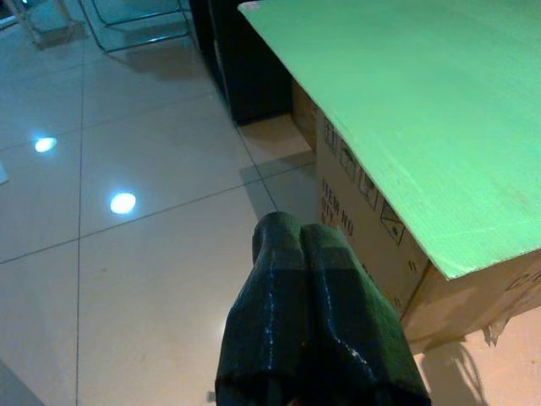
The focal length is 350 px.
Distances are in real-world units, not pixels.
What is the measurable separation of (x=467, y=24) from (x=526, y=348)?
669 mm

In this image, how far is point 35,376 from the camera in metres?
0.73

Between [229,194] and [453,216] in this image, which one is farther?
[229,194]

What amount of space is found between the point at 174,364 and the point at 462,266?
0.69m

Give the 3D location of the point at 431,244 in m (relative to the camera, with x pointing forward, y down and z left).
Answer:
(0.217, 0.025, -0.100)

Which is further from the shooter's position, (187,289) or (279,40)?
(187,289)

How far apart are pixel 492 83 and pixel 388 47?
0.391 ft

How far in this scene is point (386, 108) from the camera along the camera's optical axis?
315 millimetres

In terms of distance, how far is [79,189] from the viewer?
42.05 inches

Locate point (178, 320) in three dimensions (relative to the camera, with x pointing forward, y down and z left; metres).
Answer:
(0.787, 0.268, 0.218)

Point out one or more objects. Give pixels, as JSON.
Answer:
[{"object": "cardboard box", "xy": [372, 245]}]

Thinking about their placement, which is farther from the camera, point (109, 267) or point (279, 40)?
point (109, 267)

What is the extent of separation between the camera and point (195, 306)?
0.80 m

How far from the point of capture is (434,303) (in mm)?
481

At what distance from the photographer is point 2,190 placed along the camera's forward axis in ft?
3.56

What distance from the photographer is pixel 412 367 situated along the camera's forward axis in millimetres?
62

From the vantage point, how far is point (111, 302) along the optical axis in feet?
2.70
